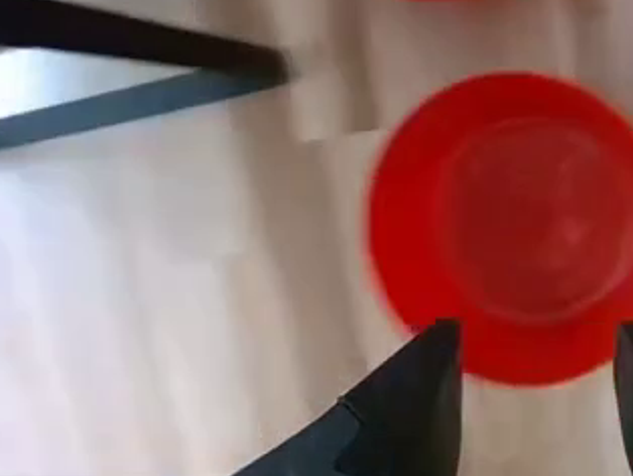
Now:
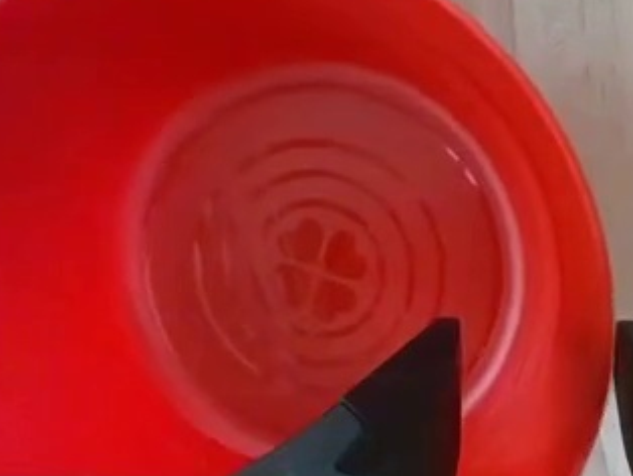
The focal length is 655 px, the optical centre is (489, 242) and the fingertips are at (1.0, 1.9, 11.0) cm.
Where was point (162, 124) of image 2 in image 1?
[451, 152]
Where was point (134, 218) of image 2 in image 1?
[438, 196]
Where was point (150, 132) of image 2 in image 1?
[445, 156]
